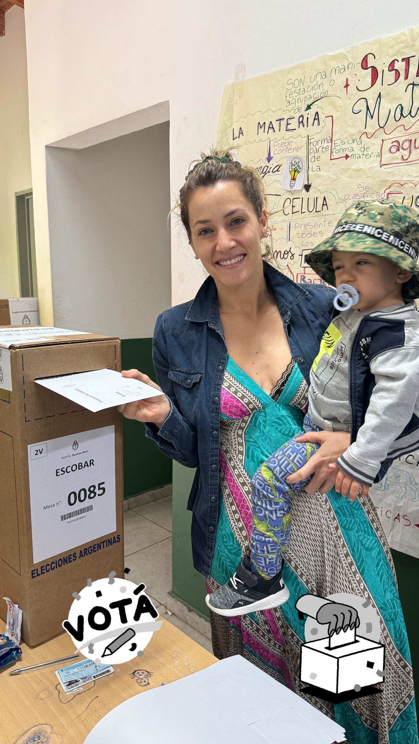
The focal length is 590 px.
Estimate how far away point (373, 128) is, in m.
1.144
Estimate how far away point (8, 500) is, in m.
0.837
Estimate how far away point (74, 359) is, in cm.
86.0
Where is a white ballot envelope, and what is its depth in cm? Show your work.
Location: (99, 388)
Edge pixels: (35, 381), (160, 393)
Span in pixels = √((160 - 35)² + (393 - 381)²) = 126 px
Actual span ≈ 17.4 cm
Distance from the camera = focal length · actual span / span in pixels = 590 · 17.4 / 126 = 81.5 cm
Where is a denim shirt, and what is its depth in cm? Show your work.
Location: (204, 382)
Edge pixels: (195, 567), (266, 263)
Span in pixels = √((266 - 195)² + (567 - 263)²) = 312 px
Actual span ≈ 56.5 cm
Distance from the camera = focal length · actual span / span in pixels = 590 · 56.5 / 312 = 106.8 cm
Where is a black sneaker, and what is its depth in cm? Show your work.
Location: (247, 593)
Edge pixels: (205, 601), (284, 585)
Span in pixels = √((284 - 205)² + (601 - 585)²) = 81 px
Actual span ≈ 13.4 cm
Distance from the camera = focal length · actual span / span in pixels = 590 · 13.4 / 81 = 97.6 cm
